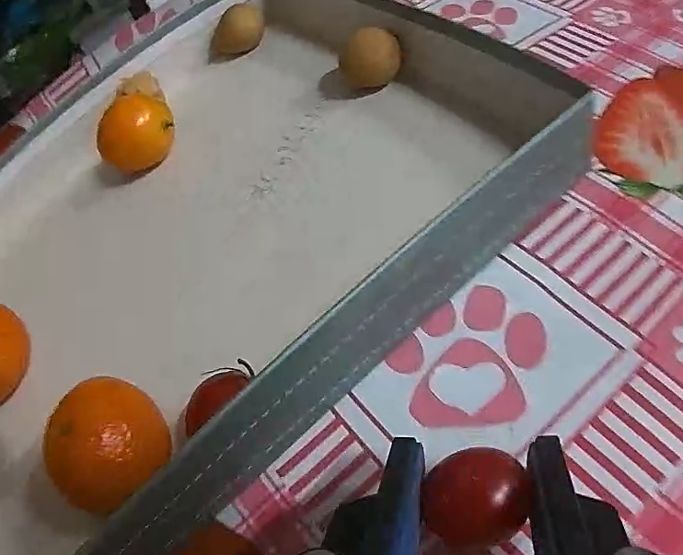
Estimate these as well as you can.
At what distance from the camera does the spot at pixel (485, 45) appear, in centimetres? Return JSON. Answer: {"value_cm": 17.6}
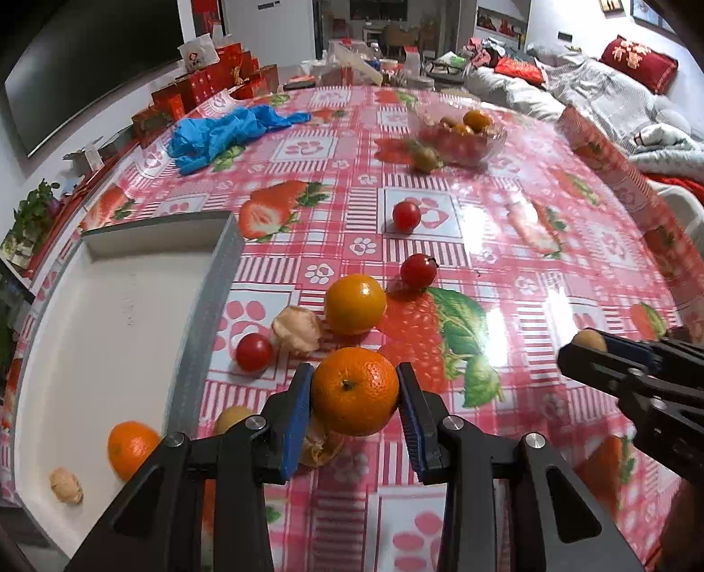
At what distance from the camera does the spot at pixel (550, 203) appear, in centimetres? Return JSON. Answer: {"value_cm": 25.1}
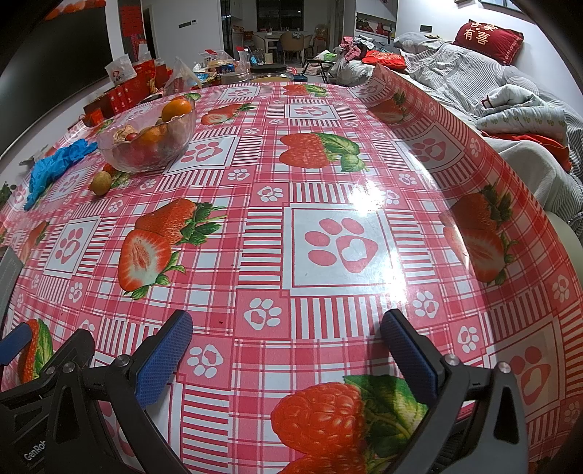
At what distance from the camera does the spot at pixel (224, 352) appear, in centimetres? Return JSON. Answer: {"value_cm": 10.2}
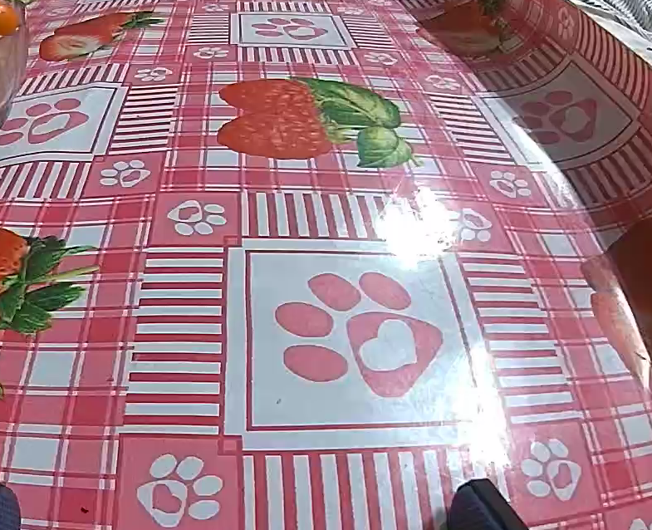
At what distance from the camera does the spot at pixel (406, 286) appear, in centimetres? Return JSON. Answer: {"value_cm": 15.9}
